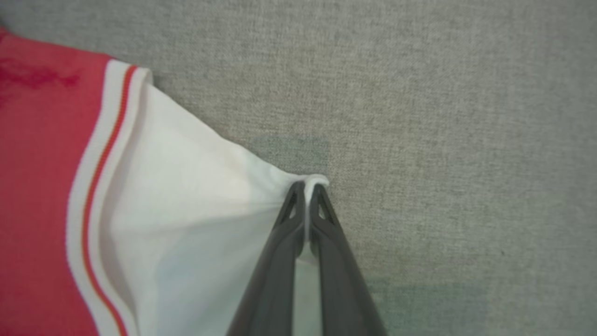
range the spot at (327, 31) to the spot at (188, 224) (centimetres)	10.2
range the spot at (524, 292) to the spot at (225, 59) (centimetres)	17.5
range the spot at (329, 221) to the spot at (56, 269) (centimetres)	12.3
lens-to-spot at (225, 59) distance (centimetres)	9.3
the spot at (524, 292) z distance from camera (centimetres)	10.5
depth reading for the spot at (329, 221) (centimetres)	8.1
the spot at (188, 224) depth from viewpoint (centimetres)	9.9
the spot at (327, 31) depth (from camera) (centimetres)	9.5
